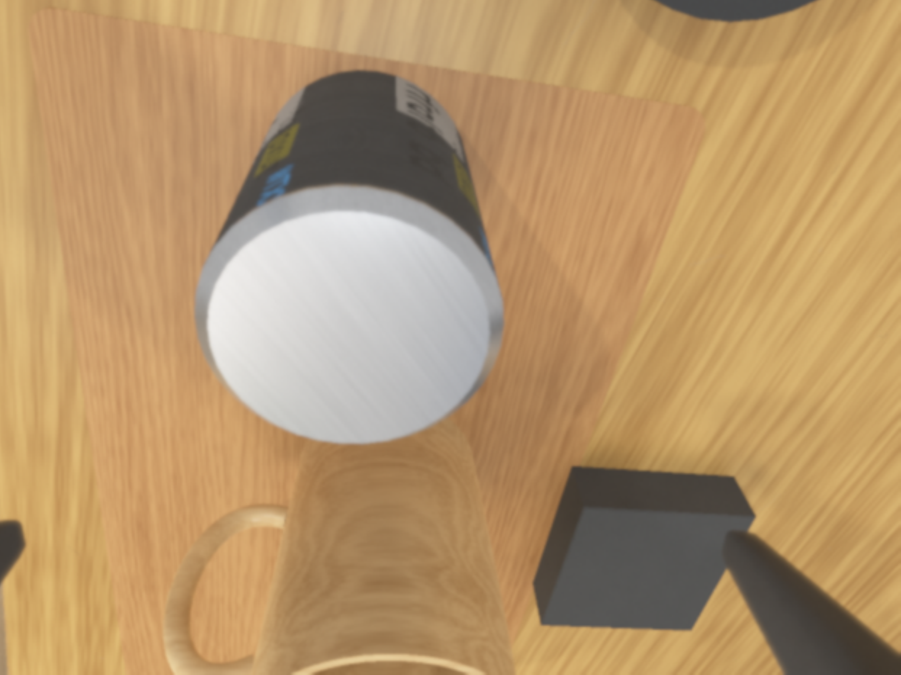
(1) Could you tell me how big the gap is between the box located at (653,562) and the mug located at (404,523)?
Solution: around 1.9 inches
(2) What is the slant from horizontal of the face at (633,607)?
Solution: around 0 deg
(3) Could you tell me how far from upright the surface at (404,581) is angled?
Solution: around 2 deg
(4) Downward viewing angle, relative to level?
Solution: around 55 deg
